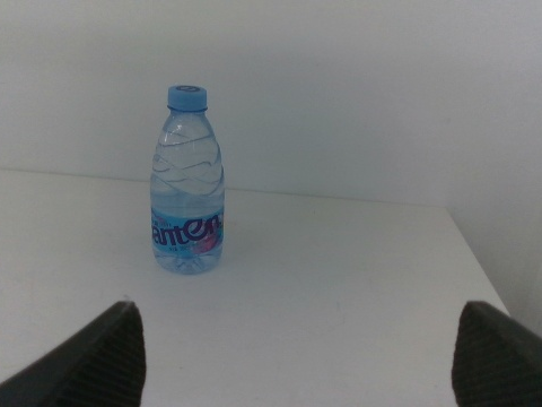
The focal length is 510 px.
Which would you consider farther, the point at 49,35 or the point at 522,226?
the point at 522,226

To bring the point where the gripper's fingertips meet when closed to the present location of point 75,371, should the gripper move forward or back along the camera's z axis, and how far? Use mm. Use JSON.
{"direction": "back", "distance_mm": 34}

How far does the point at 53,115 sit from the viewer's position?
0.619m

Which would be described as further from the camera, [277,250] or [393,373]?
[277,250]

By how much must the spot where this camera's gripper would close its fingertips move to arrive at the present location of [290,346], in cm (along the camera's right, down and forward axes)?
(0.9, 7.7, 27.2)

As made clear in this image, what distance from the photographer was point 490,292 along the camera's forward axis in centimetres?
48.7

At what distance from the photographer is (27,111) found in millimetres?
618

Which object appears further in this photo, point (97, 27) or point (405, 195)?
point (405, 195)

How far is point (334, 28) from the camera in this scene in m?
0.565

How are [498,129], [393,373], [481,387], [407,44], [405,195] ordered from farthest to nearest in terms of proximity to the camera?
[405,195] → [498,129] → [407,44] → [393,373] → [481,387]

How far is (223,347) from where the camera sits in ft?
1.255

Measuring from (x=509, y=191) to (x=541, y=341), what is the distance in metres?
0.602

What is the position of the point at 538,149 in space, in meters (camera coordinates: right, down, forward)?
(0.320, -0.064, 0.618)

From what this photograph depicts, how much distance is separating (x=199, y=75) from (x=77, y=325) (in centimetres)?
32.1

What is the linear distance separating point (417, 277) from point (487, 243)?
22.7 centimetres

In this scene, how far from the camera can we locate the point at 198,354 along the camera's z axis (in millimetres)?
373

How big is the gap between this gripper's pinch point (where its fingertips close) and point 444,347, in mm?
326

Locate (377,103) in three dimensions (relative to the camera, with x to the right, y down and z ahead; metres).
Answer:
(0.125, -0.117, 0.600)

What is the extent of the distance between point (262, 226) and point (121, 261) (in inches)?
6.41

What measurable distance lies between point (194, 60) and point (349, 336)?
355 mm

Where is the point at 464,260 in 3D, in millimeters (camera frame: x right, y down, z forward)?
(203, 60, 540)

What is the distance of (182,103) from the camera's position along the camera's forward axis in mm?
411

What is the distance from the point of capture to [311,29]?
0.566 metres

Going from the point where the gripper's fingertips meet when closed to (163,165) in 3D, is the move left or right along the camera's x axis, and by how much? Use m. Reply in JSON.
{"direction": "left", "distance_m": 0.097}

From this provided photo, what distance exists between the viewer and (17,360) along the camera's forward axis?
0.352 m

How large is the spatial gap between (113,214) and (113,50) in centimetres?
18.7

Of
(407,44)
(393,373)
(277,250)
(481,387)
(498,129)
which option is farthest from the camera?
(498,129)
